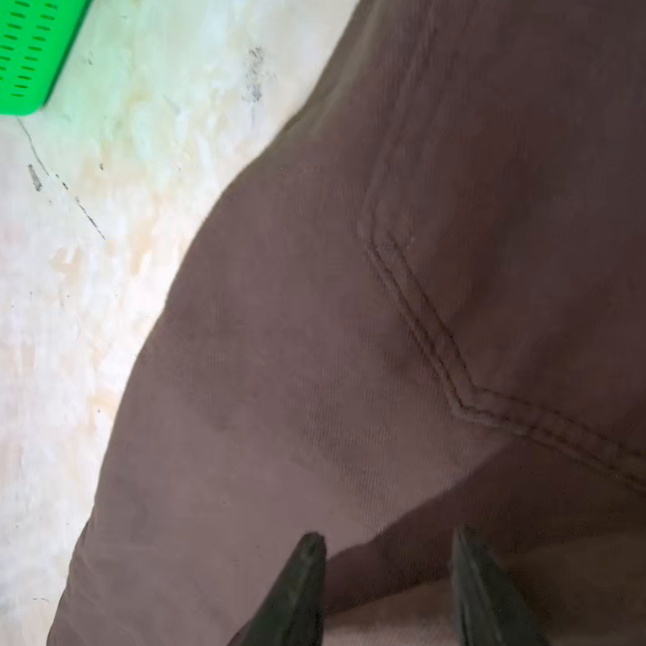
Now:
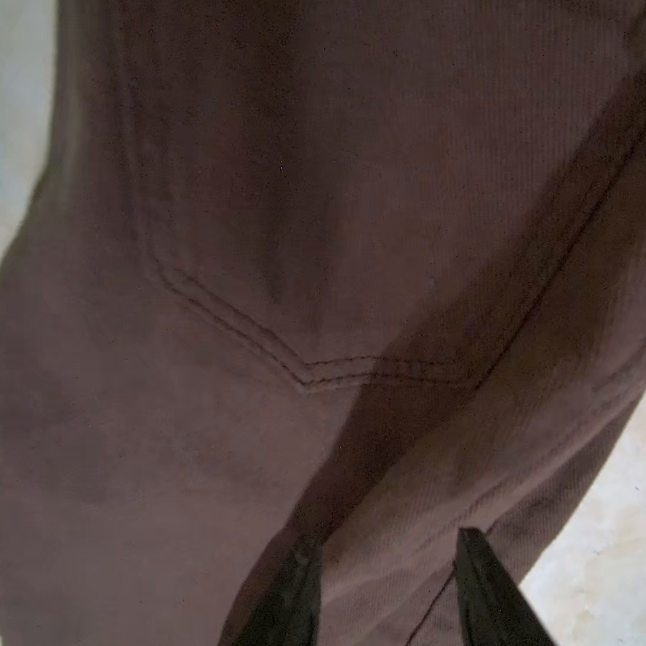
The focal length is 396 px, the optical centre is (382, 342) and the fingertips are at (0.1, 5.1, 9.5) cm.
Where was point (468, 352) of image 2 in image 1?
out of view
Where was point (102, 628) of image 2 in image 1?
[166, 542]
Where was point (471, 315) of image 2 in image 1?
out of view
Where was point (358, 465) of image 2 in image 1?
[486, 526]
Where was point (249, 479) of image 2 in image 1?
[358, 479]
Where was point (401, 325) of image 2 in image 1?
[611, 389]
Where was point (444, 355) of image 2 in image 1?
out of view
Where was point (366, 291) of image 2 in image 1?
[583, 330]
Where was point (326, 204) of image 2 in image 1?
[579, 214]
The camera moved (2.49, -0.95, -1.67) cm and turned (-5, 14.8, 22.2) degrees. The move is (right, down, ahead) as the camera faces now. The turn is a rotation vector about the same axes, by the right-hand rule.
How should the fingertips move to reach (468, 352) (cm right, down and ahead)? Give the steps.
Match in image 1: out of view, so can't triangulate
Depth ≈ 14.2 cm
Right of the camera = (x - centre x) * depth / focal length = (468 - 382) * 14.2 / 396 = 3.1 cm
Down from the camera = (y - centre y) * depth / focal length = (352 - 342) * 14.2 / 396 = 0.4 cm
Offset = (right, down, depth) - fingertips = (3.1, 0.4, 14.2) - (0.1, 5.1, 9.5) = (3.0, -4.7, 4.7) cm
Would the fingertips close on that exact spot? no
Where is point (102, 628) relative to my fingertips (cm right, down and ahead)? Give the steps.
Match in image 1: (166, 542)
Lens distortion: small, but non-square pixels can throw off triangulation
Depth ≈ 22.1 cm
Right of the camera ≈ -15.7 cm
Down from the camera ≈ 15.0 cm
Offset = (right, down, depth) - fingertips = (-15.7, 15.0, 22.1) - (0.1, 5.1, 9.5) = (-15.8, 9.9, 12.6) cm
Would the fingertips close on that exact spot? no
